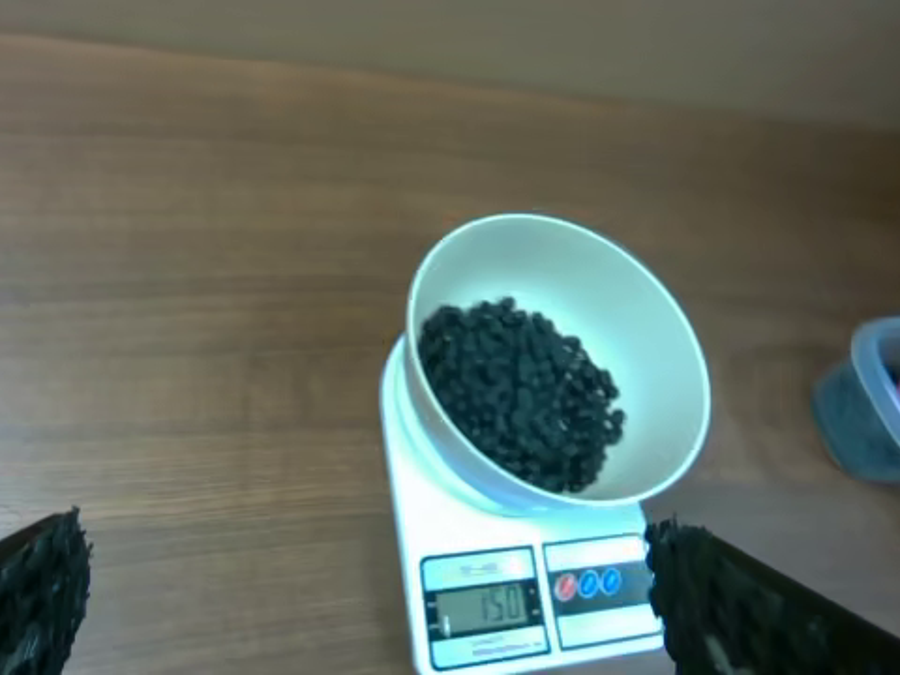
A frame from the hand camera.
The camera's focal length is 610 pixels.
remaining TCP advance to the bowl seen at x=664, y=347	0.242 meters
remaining TCP advance to the scale seen at x=512, y=604	0.159 meters
wrist frame vert delta from the tool axis to the scale seen at x=512, y=604	0.199 meters down
